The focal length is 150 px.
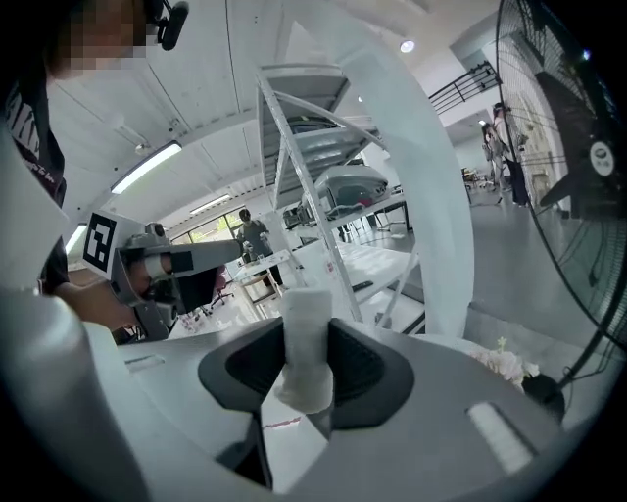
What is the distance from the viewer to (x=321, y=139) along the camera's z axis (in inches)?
24.95

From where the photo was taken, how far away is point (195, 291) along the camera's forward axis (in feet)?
0.509

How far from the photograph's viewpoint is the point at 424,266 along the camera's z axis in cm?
67.4

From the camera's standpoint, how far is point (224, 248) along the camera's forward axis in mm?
151

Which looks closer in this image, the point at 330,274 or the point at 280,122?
the point at 280,122

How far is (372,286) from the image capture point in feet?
2.533

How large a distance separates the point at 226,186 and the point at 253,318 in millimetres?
3165

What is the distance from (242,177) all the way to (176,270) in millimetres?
4023

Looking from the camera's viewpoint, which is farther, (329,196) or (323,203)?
(323,203)

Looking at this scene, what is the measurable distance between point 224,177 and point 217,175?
0.290 metres

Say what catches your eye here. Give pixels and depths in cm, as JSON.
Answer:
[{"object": "small white roll", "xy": [305, 368], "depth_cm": 9.4}]

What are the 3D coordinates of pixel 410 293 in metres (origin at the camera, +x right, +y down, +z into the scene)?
(0.832, 0.385, 1.078)

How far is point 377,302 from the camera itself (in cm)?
125.0

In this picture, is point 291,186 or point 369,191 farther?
point 291,186

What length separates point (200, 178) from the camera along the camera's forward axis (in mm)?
2651

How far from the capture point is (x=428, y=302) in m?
0.722

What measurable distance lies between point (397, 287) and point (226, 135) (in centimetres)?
297.8

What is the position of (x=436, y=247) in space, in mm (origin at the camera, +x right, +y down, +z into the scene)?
(588, -1, 578)
